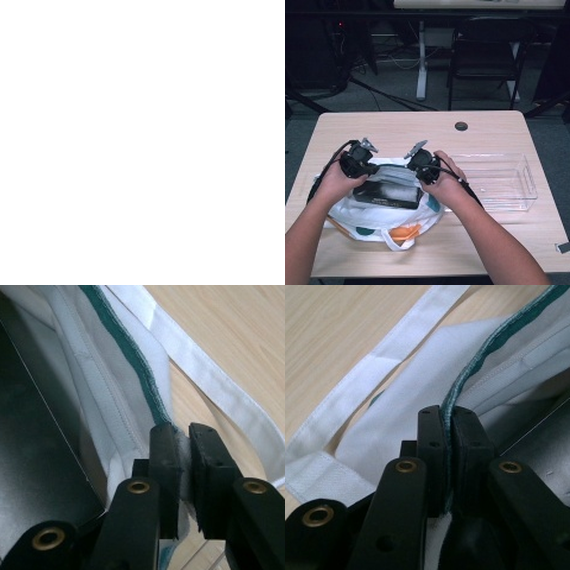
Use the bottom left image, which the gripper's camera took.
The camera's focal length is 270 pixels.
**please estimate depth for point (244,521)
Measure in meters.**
0.063 meters

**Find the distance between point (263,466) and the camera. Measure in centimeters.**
21.6 centimeters

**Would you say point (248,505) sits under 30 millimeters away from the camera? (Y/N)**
N

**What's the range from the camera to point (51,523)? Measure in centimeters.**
6.2 centimeters

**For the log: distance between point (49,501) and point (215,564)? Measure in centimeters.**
12.8 centimeters

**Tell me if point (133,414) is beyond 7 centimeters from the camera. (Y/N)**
Y

